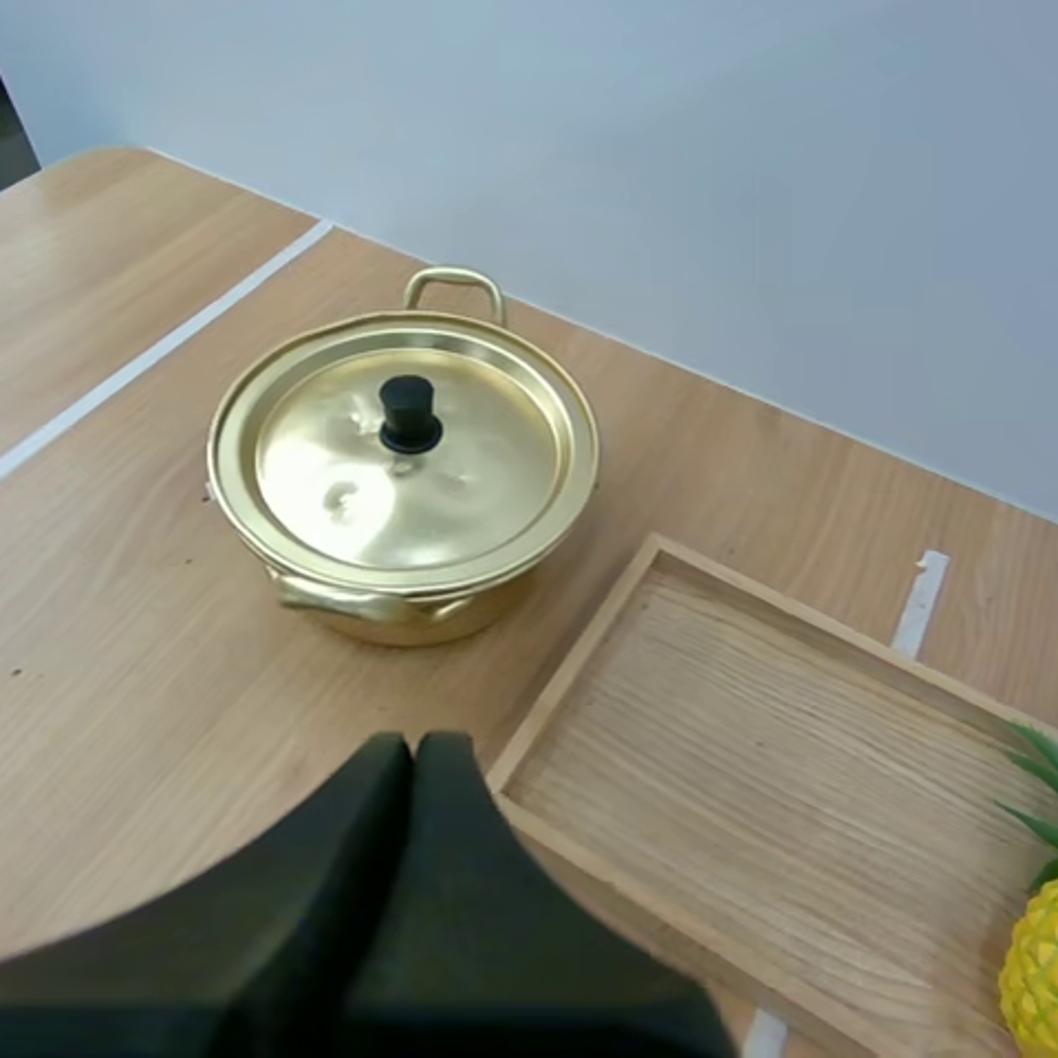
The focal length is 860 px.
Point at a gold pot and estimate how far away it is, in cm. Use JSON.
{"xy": [404, 457], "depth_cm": 36.8}
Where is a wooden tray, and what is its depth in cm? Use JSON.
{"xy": [770, 787], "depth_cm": 35.6}
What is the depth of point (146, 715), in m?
0.371
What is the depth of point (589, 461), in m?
0.377
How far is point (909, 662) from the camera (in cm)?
38.0
